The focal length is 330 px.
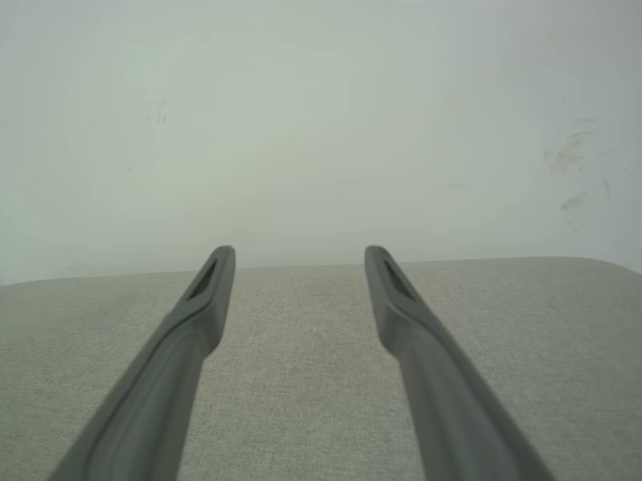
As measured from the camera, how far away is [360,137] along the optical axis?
0.609 metres

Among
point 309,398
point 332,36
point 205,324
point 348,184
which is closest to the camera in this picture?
point 205,324

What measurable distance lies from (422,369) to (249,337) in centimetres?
30.7

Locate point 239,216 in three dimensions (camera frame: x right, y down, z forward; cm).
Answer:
(-17.5, -5.1, 69.0)

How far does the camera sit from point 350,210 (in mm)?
663

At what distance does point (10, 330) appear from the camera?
403mm

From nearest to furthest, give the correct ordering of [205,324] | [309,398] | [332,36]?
[205,324], [309,398], [332,36]

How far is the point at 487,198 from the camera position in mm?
631

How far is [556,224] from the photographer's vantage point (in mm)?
638

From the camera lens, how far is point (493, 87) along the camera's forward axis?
562 mm

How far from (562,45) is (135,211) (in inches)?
34.10

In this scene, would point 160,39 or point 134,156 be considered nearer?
point 160,39

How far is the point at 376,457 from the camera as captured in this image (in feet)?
0.749

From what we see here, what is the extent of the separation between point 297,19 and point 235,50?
0.123m

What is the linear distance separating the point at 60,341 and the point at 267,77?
1.713ft

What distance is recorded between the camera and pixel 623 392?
260mm

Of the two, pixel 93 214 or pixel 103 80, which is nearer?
pixel 103 80

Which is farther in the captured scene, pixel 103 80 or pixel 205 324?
pixel 103 80

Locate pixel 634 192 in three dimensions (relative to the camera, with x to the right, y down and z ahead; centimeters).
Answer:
(56.3, -8.6, 60.4)

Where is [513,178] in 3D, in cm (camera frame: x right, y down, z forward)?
(34.8, -11.3, 61.4)

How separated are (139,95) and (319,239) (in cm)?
46.4

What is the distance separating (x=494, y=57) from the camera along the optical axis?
1.787ft

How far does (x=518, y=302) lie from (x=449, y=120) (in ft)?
1.141
